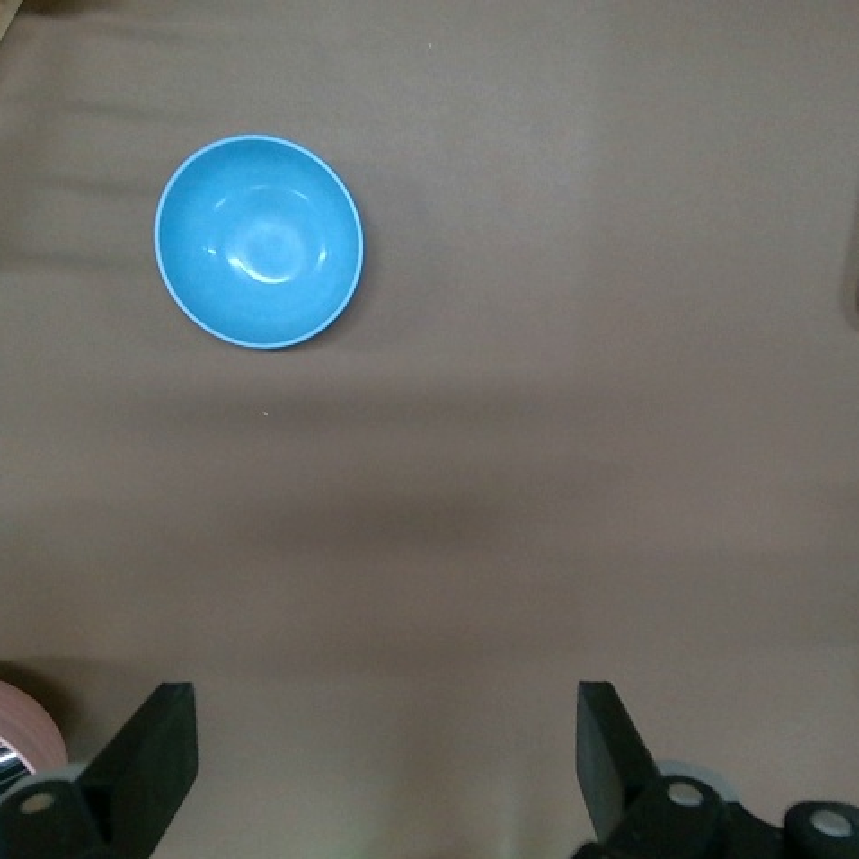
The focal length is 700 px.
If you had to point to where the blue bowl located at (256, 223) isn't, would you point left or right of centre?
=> right
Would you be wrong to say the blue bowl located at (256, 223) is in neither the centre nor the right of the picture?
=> no
